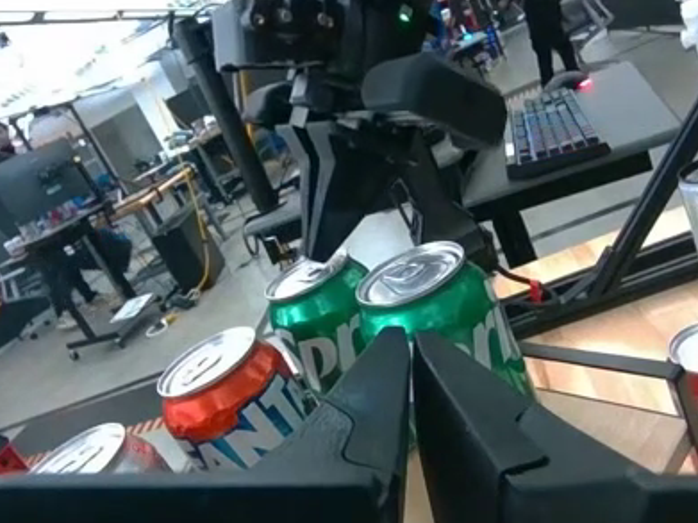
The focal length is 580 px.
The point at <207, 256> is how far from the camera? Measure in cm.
approximately 428.6 centimetres
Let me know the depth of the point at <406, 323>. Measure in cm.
approximately 24.5 centimetres
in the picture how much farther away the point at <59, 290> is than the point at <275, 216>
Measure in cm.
approximately 283.5 centimetres
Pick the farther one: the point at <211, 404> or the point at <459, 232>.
the point at <459, 232>
